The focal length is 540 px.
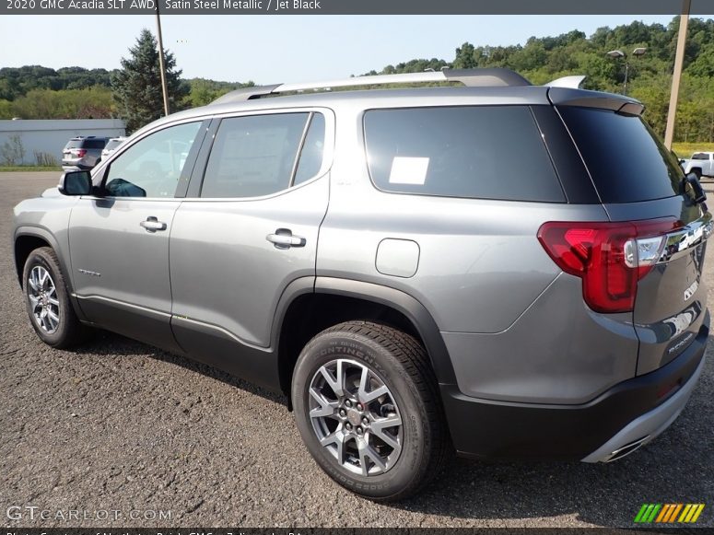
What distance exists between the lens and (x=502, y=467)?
9.02 ft

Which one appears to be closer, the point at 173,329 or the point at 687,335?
the point at 687,335

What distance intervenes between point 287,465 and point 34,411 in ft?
5.58

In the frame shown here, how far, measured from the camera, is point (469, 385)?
6.98ft

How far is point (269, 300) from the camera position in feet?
8.79

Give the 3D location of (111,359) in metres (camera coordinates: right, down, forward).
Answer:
(-1.85, 0.69, 4.06)

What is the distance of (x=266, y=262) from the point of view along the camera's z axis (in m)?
2.66

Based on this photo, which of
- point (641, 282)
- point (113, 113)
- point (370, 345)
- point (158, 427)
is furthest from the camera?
point (113, 113)

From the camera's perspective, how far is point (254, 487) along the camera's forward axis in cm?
256

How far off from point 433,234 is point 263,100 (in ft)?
4.77

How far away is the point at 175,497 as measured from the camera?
8.14 ft

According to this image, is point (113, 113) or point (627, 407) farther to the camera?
point (113, 113)

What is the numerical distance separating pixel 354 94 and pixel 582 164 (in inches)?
46.3

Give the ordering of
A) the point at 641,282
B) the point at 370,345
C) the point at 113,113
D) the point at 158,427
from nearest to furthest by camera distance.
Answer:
1. the point at 641,282
2. the point at 370,345
3. the point at 158,427
4. the point at 113,113

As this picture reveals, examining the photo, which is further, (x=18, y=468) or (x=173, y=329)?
(x=173, y=329)

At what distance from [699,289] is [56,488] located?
125 inches

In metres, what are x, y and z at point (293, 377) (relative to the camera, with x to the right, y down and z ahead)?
(-0.32, 0.55, 2.68)

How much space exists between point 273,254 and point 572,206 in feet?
4.55

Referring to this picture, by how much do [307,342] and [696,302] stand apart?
188 cm

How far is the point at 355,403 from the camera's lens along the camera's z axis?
96.5 inches

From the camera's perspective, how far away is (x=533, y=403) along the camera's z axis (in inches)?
79.6

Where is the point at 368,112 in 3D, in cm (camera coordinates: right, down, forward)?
(5, -73, 255)

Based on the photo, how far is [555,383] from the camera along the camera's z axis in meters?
1.98
